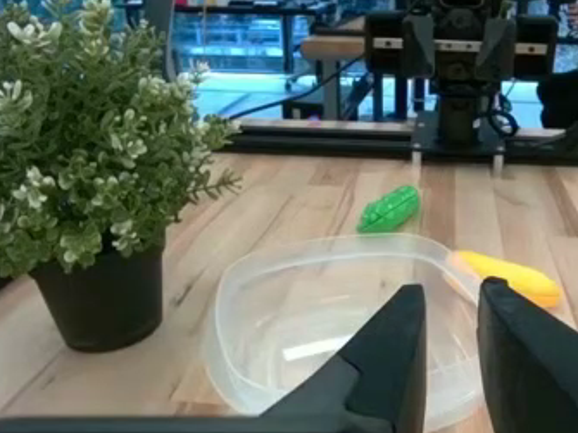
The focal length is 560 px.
Q1. Which has the larger distance to the camera, pixel (175, 245) or pixel (442, 114)?
A1. pixel (442, 114)

Q2. Which has the larger distance to the camera, pixel (102, 176) or pixel (339, 363)?
A2. pixel (102, 176)

Q3. Which has the larger distance to the camera, pixel (232, 249) or pixel (349, 395)?
A3. pixel (232, 249)

Q4. Work out how far pixel (175, 245) is from pixel (102, 176).
A4. approximately 23.9cm

Q5. i need the depth for pixel (52, 59)
A5. approximately 31.2cm

Q6. What's the as-the-crow-flies distance from pixel (52, 59) to pixel (349, 395)?
A6. approximately 29.6cm

Q7. how far away is pixel (339, 363) from pixel (232, 249)
A7. approximately 47.0cm

